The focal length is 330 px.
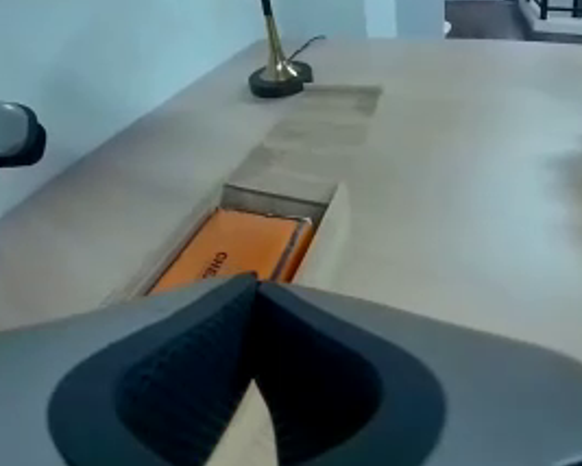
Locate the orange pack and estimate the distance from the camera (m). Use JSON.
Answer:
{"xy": [232, 253], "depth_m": 0.246}

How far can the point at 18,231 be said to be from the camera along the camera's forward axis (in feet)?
1.350

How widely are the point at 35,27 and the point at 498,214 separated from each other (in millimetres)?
682

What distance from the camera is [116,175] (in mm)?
473

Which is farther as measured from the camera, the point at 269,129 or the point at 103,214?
the point at 269,129

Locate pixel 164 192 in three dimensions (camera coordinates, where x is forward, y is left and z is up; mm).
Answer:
(429, 170, 48)

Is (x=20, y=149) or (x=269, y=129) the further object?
(x=269, y=129)

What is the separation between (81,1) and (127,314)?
1.950ft

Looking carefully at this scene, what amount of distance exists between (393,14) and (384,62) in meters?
0.905

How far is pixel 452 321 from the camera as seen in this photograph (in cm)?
26.6

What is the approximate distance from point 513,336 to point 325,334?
235mm

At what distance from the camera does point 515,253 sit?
28.8 centimetres

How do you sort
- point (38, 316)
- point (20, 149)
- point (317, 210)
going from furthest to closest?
point (38, 316) → point (317, 210) → point (20, 149)

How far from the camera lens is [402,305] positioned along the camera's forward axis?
0.284 meters

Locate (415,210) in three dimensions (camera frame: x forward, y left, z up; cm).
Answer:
(34.6, -13.0, 1.9)

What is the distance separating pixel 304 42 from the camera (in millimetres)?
754

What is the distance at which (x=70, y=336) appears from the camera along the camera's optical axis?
0.073 meters

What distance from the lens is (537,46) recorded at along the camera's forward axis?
52.7cm
